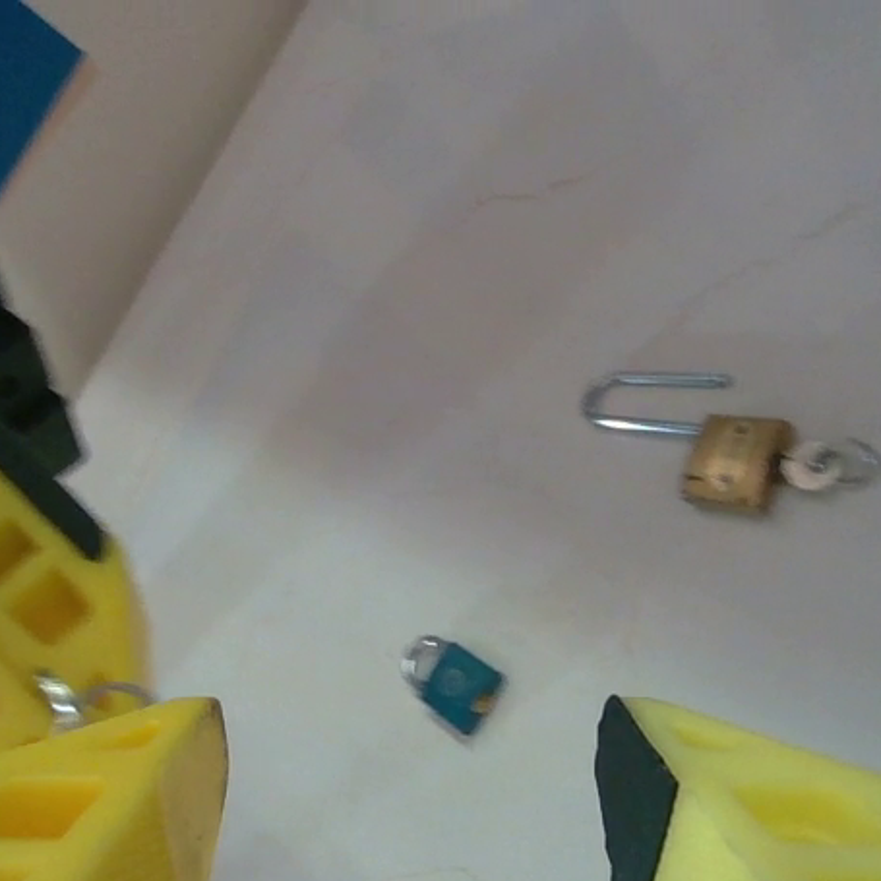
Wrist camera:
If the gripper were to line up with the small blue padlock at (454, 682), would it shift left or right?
Right
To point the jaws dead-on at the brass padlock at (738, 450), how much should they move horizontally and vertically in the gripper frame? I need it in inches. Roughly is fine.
Right: 4 inches / down: 1 inch
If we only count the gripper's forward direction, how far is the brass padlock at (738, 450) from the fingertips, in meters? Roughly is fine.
0.14 meters
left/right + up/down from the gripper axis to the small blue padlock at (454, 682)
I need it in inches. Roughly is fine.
Right: 1 inch, down: 5 inches
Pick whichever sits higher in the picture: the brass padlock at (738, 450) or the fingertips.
The brass padlock at (738, 450)
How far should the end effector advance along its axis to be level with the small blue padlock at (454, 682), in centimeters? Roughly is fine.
14 centimeters
